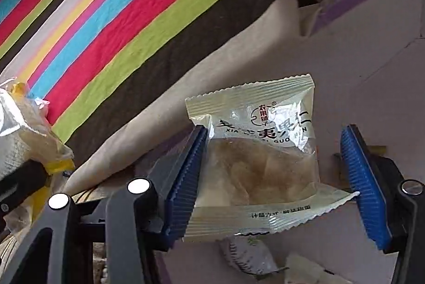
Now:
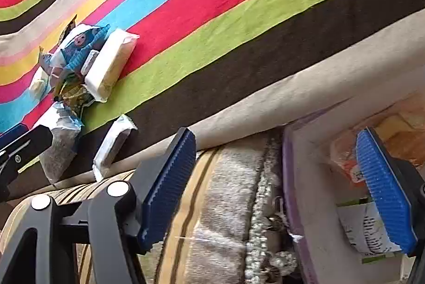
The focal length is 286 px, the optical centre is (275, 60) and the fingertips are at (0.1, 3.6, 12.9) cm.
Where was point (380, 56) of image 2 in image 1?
[181, 98]
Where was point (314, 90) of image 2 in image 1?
[138, 135]
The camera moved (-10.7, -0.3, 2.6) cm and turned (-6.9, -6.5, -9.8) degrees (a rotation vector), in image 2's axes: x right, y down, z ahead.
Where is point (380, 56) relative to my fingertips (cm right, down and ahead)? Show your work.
Same point in image 1: (181, 98)
Lens distortion: small
With the camera's turn undone = (181, 98) rotated by (6.9, 6.5, 9.8) degrees = (214, 50)
Parallax in x = 214 - 380 = -166 px
Pixels from centre = 214 - 275 = -61 px
Depth = (focal length × move right - pixels from centre × move ahead) / parallax = (286 × (-10.7) - (-61) × 2.6) / (-166) = (-3060.2 - (-158.6)) / (-166) = -2901.6 / (-166) = 17.5 cm
Right of the camera ≈ 6.7 cm
Down from the camera ≈ -0.3 cm
From the fingertips = (right, down, depth) - fingertips = (6.7, -0.3, 17.5) - (0.1, 3.6, 12.9) = (6.6, -3.9, 4.6) cm
Would closing now pinch that exact spot? no
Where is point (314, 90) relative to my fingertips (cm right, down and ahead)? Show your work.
Same point in image 1: (138, 135)
Lens distortion: too large to triangulate
Depth by eye ≈ 17.4 cm
Right of the camera = (x - centre x) × depth / focal length = (314 - 275) × 17.4 / 286 = 2.4 cm
Down from the camera = (y - centre y) × depth / focal length = (90 - 60) × 17.4 / 286 = 1.8 cm
From the fingertips = (right, down, depth) - fingertips = (2.4, 1.8, 17.4) - (0.1, 3.6, 12.9) = (2.3, -1.8, 4.5) cm
Would closing now pinch that exact spot? no
